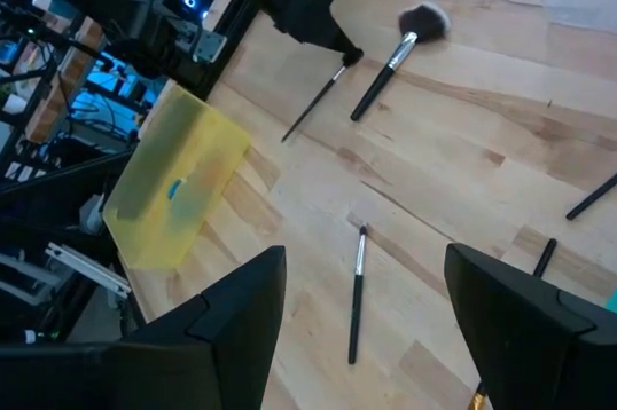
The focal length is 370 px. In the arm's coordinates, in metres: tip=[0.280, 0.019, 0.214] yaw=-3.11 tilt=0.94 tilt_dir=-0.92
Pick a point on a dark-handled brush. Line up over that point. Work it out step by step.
Dark-handled brush: at (423, 20)
Where the gripper would land: (544, 311)
Error right in the image: about -0.064 m
Error up in the image: about 0.315 m
Image right, in the arm's axes = (cos(yaw), sin(yaw)) = (cos(-3.11), sin(-3.11)) = (-1.000, -0.032)
Image up, in the arm's axes = (-sin(yaw), cos(yaw)) = (0.032, -1.000)
Move = error right * image right + error up * image up = -0.064 * (-1.000, -0.032) + 0.315 * (0.032, -1.000) = (0.074, -0.313) m
Target = tip + move = (0.280, 0.019) + (0.074, -0.313) = (0.354, -0.294) m
Distance to move = sqrt(0.074^2 + (-0.313)^2) = 0.322 m
Lined up before the move (within 0.02 m)? 0.322 >= 0.02, so no
